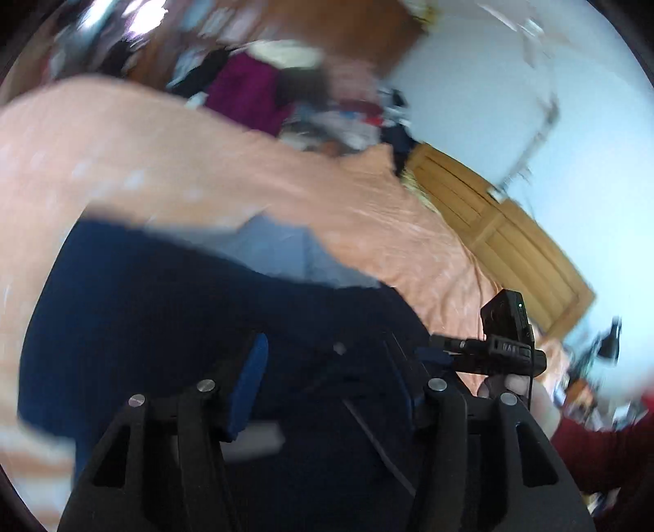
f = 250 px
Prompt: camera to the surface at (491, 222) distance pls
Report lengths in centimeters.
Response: 119.8 cm.

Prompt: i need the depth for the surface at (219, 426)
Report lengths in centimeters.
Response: 6.1 cm.

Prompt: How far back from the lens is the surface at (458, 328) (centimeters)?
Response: 58.6 cm.

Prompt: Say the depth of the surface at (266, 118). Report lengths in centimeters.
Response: 133.3 cm.

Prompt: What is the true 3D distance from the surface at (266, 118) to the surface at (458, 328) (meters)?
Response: 1.517 m.

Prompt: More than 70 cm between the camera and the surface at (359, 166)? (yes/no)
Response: Yes.

